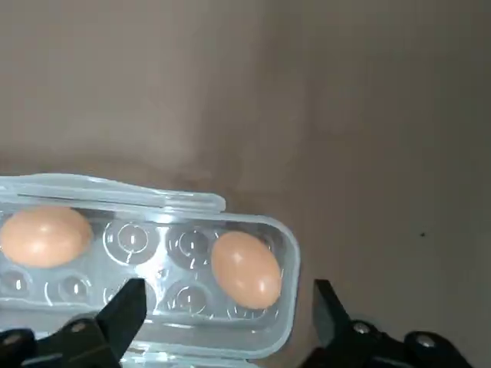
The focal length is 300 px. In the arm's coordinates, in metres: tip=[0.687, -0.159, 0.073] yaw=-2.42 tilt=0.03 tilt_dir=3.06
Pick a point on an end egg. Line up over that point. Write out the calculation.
End egg: at (245, 269)
Spot straight below the gripper: (233, 257)
Offset right in the picture ≈ 0.008 m
Offset up in the picture ≈ -0.007 m
Picture right, in the arm's axes = (cos(yaw), sin(yaw)) = (cos(-2.42), sin(-2.42)) = (-0.751, -0.661)
Picture up, in the arm's axes = (-sin(yaw), cos(yaw)) = (0.661, -0.751)
Move = offset right * picture right + offset up * picture up = 0.008 * (-0.751, -0.661) + (-0.007) * (0.661, -0.751) = (-0.011, 0.000) m
New position = tip + move = (0.687, -0.159) + (-0.011, 0.000) = (0.676, -0.159) m
Distance to move = sqrt((-0.011)^2 + 0.000^2) = 0.011 m
Lined up before moving (within 0.02 m)? 0.011 < 0.02, so yes
